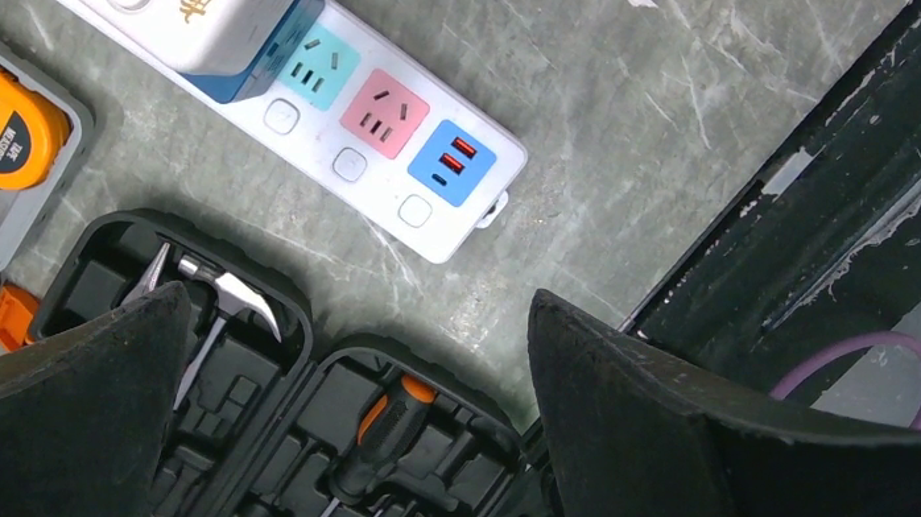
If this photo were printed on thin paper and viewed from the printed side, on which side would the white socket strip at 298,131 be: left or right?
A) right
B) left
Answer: B
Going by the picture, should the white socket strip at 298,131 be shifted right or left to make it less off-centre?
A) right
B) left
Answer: A
